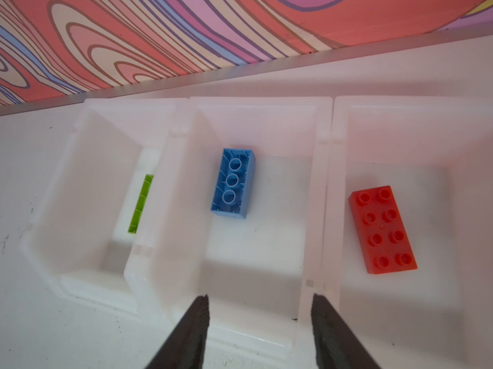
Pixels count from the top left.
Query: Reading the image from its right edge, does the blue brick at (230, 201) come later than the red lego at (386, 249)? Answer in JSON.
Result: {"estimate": "yes"}
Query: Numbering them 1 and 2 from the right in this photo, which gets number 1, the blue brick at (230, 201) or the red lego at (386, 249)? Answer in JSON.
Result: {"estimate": "the red lego"}
